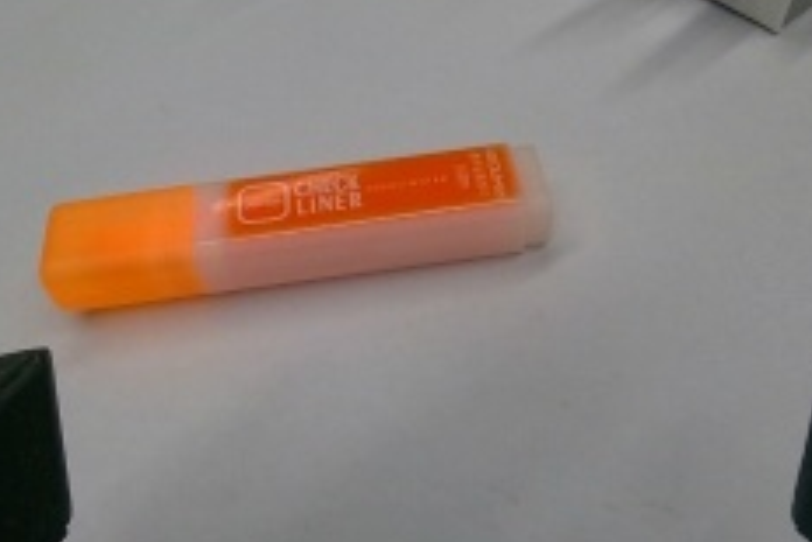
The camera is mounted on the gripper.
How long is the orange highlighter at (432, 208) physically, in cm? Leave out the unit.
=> 11.5
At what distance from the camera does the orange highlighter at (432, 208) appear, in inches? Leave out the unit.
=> 6.7
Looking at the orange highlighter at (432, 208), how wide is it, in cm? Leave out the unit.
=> 2.6
